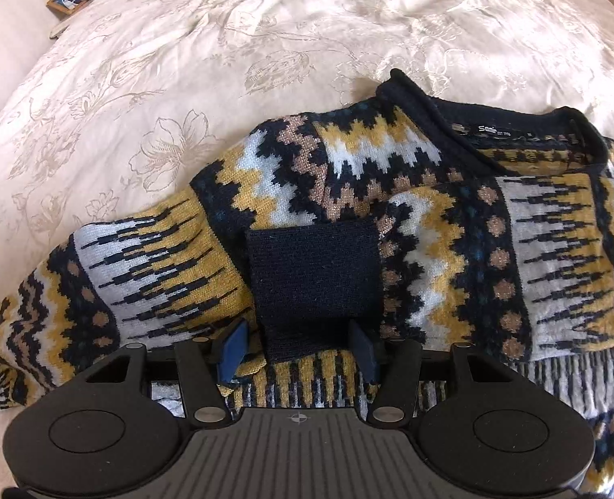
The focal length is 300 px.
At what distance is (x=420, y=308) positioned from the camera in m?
0.13

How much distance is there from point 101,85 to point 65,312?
0.860 ft

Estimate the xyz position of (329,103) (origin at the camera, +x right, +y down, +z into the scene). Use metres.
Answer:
(0.016, -0.098, 0.185)

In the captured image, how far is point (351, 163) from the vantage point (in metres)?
0.16

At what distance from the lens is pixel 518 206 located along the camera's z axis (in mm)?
144

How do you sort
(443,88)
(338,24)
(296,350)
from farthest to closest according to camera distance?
(338,24) → (443,88) → (296,350)

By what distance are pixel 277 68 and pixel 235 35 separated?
8.9 cm

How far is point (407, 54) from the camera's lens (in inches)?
8.02

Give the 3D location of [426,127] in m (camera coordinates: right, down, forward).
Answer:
(0.074, -0.075, 0.165)

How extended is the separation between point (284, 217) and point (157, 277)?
0.07 m

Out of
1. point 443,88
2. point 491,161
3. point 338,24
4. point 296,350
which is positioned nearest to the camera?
point 296,350

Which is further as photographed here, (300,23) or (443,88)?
(300,23)

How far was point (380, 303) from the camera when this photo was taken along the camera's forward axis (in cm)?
13.9

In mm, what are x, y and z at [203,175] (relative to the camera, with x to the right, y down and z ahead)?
(-61, -44, 167)

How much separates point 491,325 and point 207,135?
0.678ft

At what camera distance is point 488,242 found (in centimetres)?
14.0

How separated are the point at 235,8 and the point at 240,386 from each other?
0.38 metres

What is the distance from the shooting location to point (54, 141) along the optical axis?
8.81 inches

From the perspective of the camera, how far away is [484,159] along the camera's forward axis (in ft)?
0.52

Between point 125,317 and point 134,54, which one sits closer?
point 125,317

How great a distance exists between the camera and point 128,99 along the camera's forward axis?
221 millimetres

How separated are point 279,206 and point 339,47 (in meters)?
0.16

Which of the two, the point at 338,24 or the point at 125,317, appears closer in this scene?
the point at 125,317
